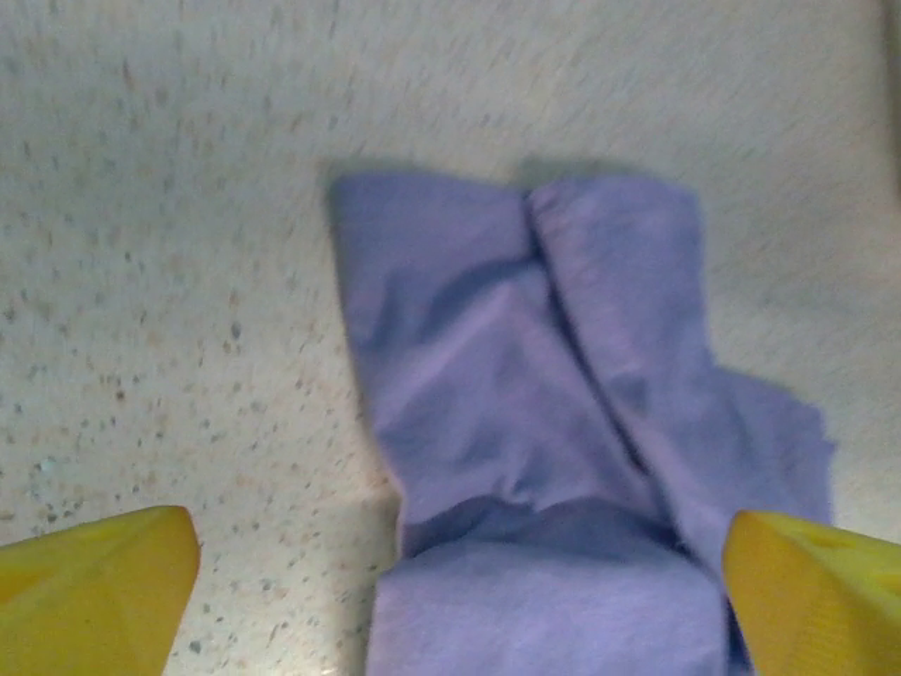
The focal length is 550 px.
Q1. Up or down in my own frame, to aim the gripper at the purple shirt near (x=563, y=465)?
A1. down

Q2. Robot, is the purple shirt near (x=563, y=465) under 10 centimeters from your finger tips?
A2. no

